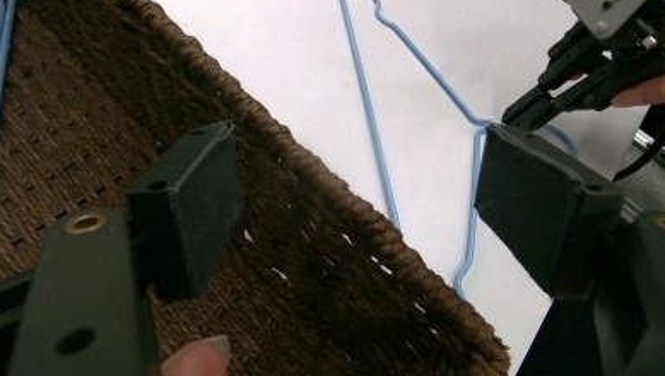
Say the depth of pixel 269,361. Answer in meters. 0.194 meters
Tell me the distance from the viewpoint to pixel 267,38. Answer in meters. 0.318 meters
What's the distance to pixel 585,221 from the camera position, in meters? 0.075 meters
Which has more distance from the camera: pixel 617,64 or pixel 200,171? pixel 617,64
